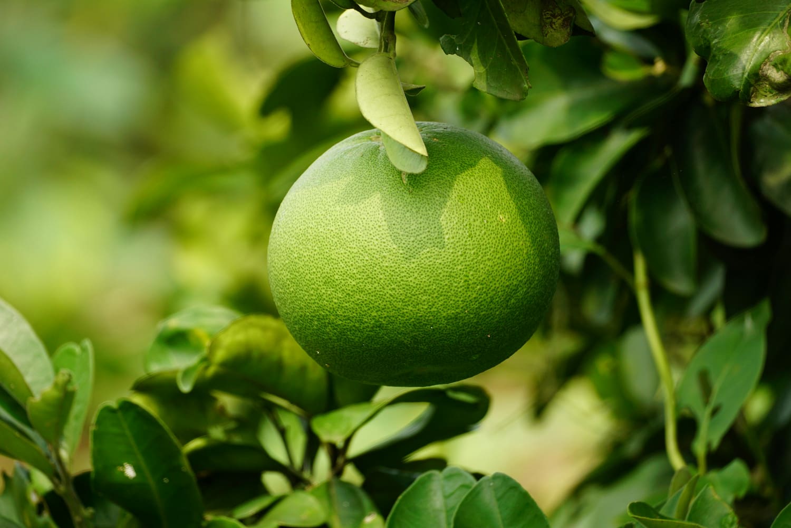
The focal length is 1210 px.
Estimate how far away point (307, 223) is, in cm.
53.0
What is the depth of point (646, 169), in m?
0.76
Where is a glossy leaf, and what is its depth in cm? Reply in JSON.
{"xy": [567, 96], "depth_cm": 74.7}
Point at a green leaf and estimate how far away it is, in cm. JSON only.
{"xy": [724, 376], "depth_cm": 67.9}
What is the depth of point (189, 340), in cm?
66.9
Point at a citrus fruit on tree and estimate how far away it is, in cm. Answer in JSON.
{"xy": [413, 258], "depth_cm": 51.8}
